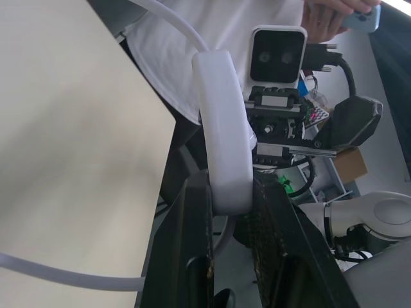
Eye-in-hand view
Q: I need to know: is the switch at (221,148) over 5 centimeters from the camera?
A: Yes.
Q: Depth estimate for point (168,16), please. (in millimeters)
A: I'd say 117 millimeters.
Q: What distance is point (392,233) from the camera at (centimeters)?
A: Its depth is about 30.1 centimeters.
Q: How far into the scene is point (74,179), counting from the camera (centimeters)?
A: Maybe 30.5 centimeters.
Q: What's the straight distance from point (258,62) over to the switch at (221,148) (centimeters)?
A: Around 14.7 centimeters.
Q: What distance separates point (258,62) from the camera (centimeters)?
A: It's roughly 20.6 centimeters from the lens.
